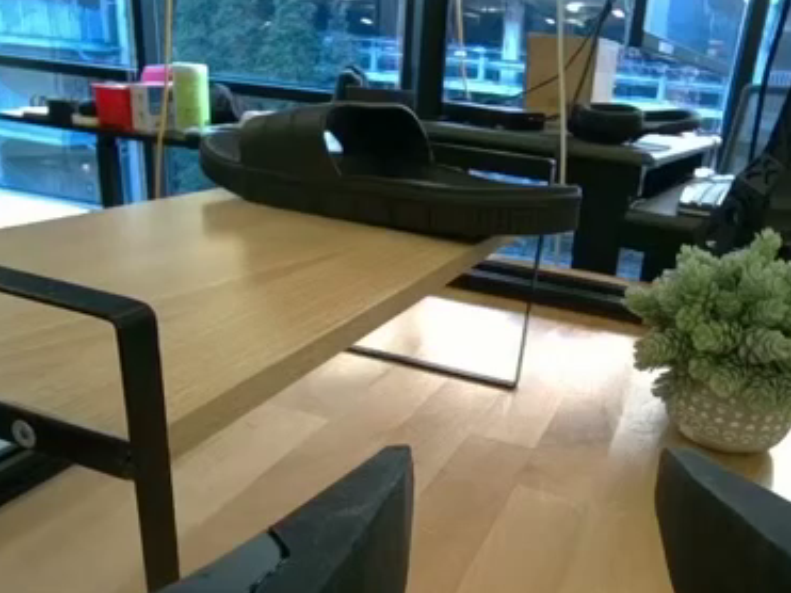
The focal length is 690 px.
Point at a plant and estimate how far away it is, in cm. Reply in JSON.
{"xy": [749, 335], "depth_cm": 43.6}
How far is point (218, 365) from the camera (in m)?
0.211
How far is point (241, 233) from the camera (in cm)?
36.7
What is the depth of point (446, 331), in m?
0.658
